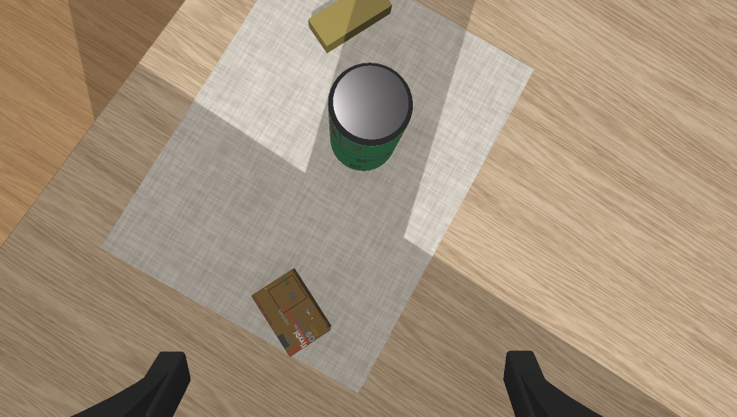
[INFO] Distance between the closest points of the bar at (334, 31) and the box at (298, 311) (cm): 22.2
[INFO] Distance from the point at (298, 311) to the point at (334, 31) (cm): 27.5
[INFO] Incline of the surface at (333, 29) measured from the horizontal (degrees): 0
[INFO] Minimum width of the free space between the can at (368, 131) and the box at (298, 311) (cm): 11.3
